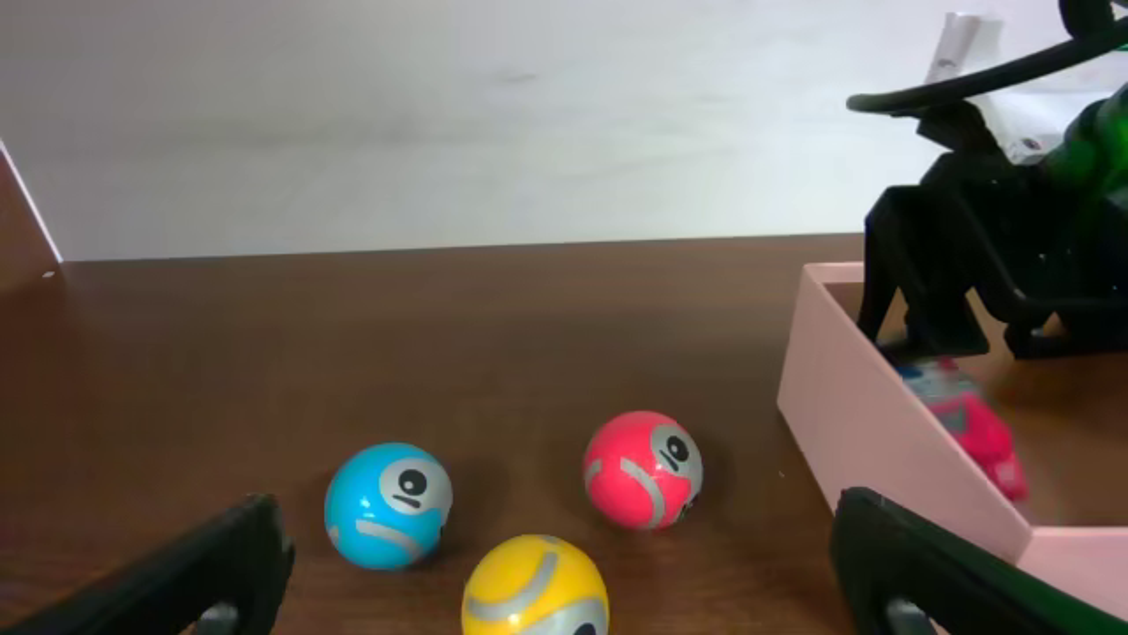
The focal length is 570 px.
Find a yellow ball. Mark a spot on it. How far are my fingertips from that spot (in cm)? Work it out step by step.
Where the fingertips would meet: pixel (560, 521), depth ≈ 9.5 cm
Yellow ball: pixel (534, 588), depth ≈ 20.9 cm
Forward = object depth - fingertip depth = 20.9 - 9.5 = 11.4 cm
Right of the fingertips ≈ -1.0 cm
Down from the fingertips ≈ 6.5 cm
Total distance = √(forward² + right² + down²) = √(11.4² + (-1.0)² + 6.5²) = 13.2 cm
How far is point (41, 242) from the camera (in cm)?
60.9
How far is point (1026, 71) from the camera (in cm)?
21.0
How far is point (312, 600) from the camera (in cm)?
27.0
